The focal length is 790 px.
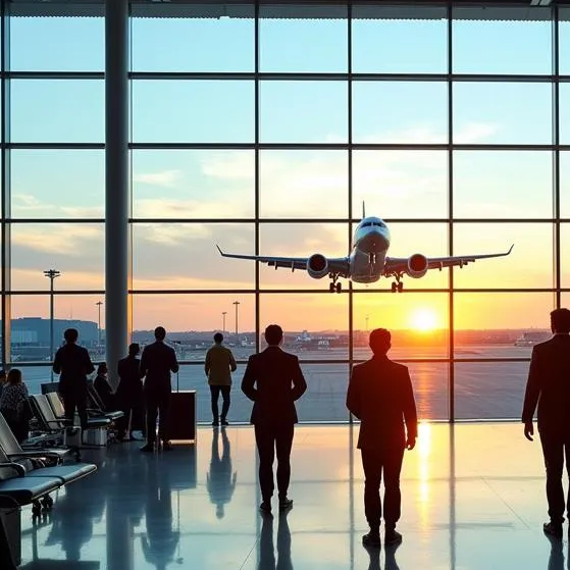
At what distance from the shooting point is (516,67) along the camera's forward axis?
47.0ft

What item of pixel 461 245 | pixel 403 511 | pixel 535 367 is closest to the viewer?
pixel 535 367

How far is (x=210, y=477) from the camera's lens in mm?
8581

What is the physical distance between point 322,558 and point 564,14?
41.7 ft

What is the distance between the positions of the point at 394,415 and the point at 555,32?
38.1 feet

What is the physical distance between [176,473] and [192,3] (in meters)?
9.36

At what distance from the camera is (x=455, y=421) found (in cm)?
1340

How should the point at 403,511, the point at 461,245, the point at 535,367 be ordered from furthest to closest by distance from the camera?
the point at 461,245 → the point at 403,511 → the point at 535,367

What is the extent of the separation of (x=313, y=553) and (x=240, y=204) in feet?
31.7

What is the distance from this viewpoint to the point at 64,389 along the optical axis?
34.1 feet

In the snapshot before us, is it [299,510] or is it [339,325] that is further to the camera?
[339,325]

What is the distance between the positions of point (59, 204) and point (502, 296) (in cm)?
806

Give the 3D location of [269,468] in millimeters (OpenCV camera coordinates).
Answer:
(-122, 1562, 6744)

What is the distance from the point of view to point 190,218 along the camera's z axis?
14.3 m

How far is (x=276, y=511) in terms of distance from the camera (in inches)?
262

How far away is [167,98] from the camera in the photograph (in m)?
14.5

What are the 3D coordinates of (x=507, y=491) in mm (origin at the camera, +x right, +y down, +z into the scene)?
(2087, 1947, 7230)

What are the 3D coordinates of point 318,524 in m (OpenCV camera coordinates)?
(0.27, 1.87, 6.14)

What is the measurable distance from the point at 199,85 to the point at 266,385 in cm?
930

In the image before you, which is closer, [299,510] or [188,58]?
[299,510]

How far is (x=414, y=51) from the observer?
14414mm

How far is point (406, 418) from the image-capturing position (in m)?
5.51

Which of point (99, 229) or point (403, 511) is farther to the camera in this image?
point (99, 229)
